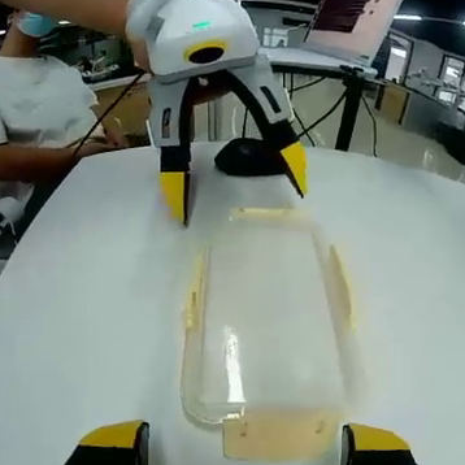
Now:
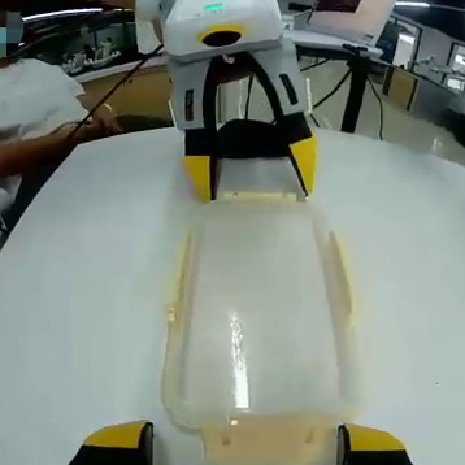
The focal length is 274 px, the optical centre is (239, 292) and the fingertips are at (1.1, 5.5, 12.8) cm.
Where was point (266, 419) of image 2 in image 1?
[278, 415]
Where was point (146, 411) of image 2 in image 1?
[150, 411]
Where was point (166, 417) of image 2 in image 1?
[184, 416]
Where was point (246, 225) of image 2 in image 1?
[251, 238]
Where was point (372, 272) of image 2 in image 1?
[368, 281]
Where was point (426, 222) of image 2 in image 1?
[417, 234]
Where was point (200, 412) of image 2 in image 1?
[215, 410]
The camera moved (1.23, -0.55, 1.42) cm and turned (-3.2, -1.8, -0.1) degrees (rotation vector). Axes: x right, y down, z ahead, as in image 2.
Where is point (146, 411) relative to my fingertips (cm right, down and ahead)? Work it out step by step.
Match in image 1: (150, 411)
Lens distortion: too large to triangulate
Estimated depth ≈ 13.6 cm
Right of the camera ≈ -5.2 cm
Down from the camera ≈ 6.6 cm
Offset = (right, down, depth) − fingertips = (-5.2, 6.6, 13.6) − (1.1, 5.5, 12.8) = (-6.3, 1.1, 0.8) cm
Would closing now pinch that exact spot? no
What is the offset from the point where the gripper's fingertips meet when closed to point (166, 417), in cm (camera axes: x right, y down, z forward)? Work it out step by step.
Match in image 1: (184, 416)
Lens distortion: noticeable, but triangulation still works here
Without the rotation = (184, 416) rotated by (3.2, 1.8, 0.1) degrees = (194, 397)
Shift in x = 194 − 166 = 28 px
Pixels from centre = 194 − 239 = -45 px
Depth = (focal length × move right − pixels from centre × move ahead) ÷ shift = (274 × 1.23 − (-45) × 1.42) ÷ 28 = (337.02 − (-63.9)) ÷ 28 = 400.92 ÷ 28 = 14.3 cm
Right of the camera ≈ -4.2 cm
Down from the camera ≈ 7.2 cm
Offset = (right, down, depth) − fingertips = (-4.2, 7.2, 14.3) − (1.1, 5.5, 12.8) = (-5.3, 1.7, 1.5) cm
Would closing now pinch that exact spot? no
